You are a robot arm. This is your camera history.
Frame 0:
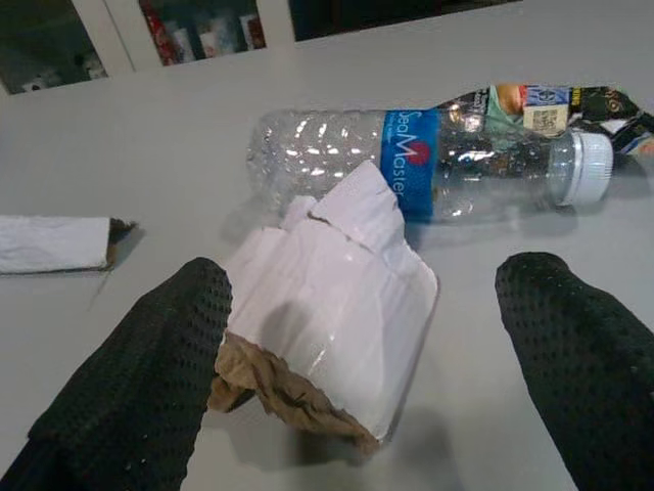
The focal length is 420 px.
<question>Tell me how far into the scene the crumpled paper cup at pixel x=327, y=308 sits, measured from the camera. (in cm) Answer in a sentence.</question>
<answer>Relative to the camera, the crumpled paper cup at pixel x=327, y=308 sits at a depth of 13.8 cm.</answer>
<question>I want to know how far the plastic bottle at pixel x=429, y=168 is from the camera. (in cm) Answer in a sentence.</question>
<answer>The plastic bottle at pixel x=429, y=168 appears at a camera distance of 17.7 cm.</answer>
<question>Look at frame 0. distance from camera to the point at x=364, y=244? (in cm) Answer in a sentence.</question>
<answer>Relative to the camera, the point at x=364, y=244 sits at a depth of 16.0 cm.</answer>
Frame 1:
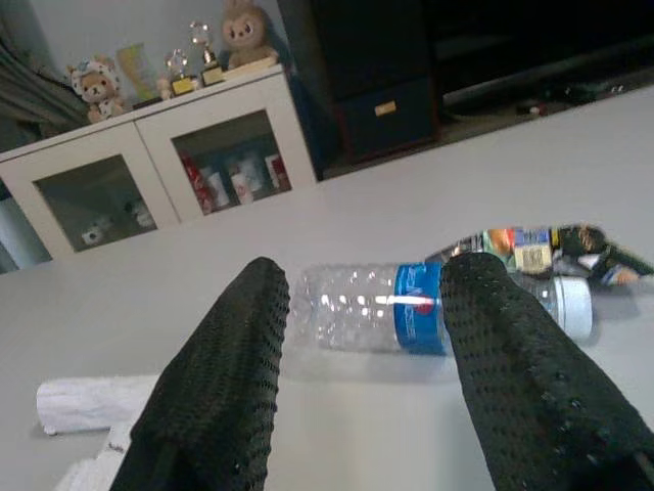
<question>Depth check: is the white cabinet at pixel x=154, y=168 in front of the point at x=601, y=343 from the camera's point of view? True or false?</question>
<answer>False</answer>
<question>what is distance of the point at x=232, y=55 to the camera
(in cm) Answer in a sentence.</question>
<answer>The distance from the camera to the point at x=232, y=55 is 114.4 cm.</answer>
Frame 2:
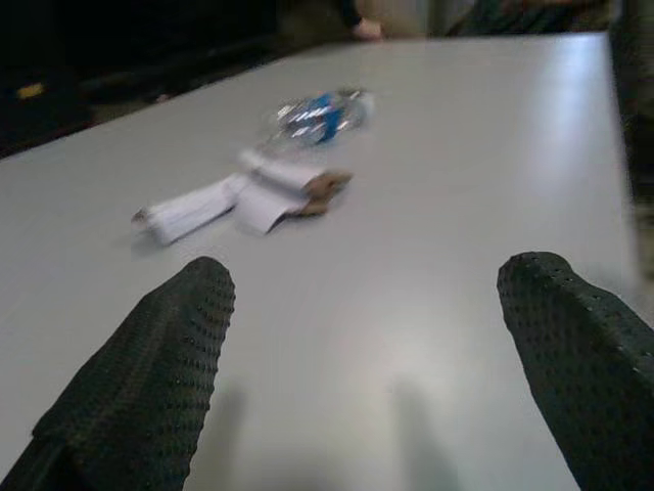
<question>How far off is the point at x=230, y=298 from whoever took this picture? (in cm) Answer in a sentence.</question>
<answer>The range from the camera to the point at x=230, y=298 is 10.2 cm.</answer>
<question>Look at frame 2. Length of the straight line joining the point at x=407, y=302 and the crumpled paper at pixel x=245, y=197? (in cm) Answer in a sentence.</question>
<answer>The straight-line distance between the point at x=407, y=302 and the crumpled paper at pixel x=245, y=197 is 19.1 cm.</answer>
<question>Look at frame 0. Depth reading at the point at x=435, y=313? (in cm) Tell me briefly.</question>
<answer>The camera depth at the point at x=435, y=313 is 15.8 cm.</answer>
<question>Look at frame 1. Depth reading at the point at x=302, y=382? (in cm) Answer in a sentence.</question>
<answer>The distance from the camera to the point at x=302, y=382 is 23.7 cm.</answer>
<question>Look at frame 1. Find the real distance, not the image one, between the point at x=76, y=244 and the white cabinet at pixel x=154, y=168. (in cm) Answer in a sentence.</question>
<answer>In the real scene, the point at x=76, y=244 and the white cabinet at pixel x=154, y=168 are separated by 30.0 cm, point to point.</answer>
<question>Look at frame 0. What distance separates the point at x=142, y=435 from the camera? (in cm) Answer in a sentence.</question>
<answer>The point at x=142, y=435 lies at roughly 6.0 cm from the camera.</answer>
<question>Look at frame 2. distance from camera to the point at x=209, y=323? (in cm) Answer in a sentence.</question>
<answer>Relative to the camera, the point at x=209, y=323 sits at a depth of 8.8 cm.</answer>
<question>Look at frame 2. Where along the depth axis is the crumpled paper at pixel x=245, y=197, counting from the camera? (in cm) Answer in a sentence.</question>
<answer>The crumpled paper at pixel x=245, y=197 sits 36.4 cm from the camera.</answer>
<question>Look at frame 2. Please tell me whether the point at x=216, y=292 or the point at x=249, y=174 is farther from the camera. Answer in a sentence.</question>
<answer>As for the point at x=216, y=292 and the point at x=249, y=174, the farther away is the point at x=249, y=174.</answer>
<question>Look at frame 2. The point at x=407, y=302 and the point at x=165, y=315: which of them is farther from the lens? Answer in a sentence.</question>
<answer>Of the point at x=407, y=302 and the point at x=165, y=315, the one with the larger depth is the point at x=407, y=302.</answer>
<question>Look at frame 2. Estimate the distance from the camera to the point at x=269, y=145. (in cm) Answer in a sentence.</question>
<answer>In camera coordinates, the point at x=269, y=145 has a depth of 45.5 cm.</answer>
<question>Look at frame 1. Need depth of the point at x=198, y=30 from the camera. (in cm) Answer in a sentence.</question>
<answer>The distance from the camera to the point at x=198, y=30 is 112.2 cm.</answer>
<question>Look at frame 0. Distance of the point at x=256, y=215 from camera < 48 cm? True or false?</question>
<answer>True</answer>
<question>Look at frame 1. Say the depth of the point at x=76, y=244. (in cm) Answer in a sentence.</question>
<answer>The point at x=76, y=244 has a depth from the camera of 105.1 cm.</answer>
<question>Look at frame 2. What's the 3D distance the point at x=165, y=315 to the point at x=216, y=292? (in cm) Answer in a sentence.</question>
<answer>The segment joining the point at x=165, y=315 and the point at x=216, y=292 has a length of 2.2 cm.</answer>
